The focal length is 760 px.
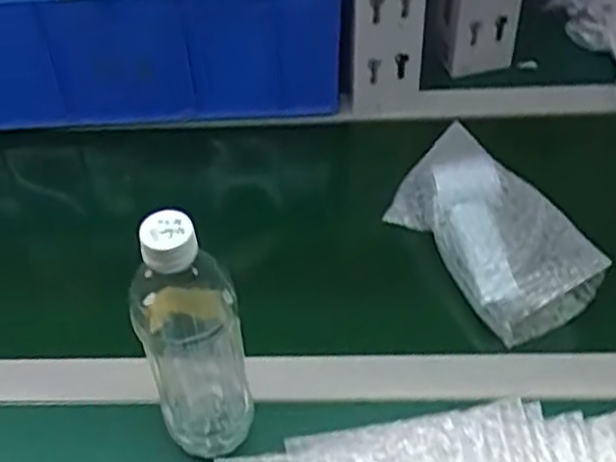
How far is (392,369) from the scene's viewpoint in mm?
609

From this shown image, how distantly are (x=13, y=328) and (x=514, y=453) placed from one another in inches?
40.13

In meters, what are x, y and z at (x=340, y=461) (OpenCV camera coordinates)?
(0.021, 0.150, 0.492)

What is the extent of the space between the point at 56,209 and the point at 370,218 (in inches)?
17.58

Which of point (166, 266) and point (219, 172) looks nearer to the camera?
point (166, 266)

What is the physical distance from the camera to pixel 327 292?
3.259 ft

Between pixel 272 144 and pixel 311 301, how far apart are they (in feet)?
0.794

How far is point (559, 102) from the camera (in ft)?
2.819

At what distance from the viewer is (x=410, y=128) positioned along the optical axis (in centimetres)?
85.7

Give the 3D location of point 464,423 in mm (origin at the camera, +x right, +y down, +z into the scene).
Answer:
(100, 124, 491)

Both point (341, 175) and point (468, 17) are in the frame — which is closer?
point (468, 17)

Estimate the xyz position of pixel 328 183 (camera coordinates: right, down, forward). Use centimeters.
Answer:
(2.5, -5.7, 91.8)

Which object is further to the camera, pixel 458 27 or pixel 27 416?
pixel 458 27

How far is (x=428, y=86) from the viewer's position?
82.3 centimetres

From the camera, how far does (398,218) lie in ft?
2.320

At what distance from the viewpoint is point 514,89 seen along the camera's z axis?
841 mm

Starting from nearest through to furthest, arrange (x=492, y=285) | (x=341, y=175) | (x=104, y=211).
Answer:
1. (x=492, y=285)
2. (x=341, y=175)
3. (x=104, y=211)

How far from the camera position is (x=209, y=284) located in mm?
491

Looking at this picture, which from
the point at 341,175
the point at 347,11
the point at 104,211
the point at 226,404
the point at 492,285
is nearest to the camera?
the point at 226,404

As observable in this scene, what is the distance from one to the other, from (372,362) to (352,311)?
1.225 feet

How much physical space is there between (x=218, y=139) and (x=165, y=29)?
0.566 ft

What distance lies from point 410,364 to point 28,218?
0.657 m

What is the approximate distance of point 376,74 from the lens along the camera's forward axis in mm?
779
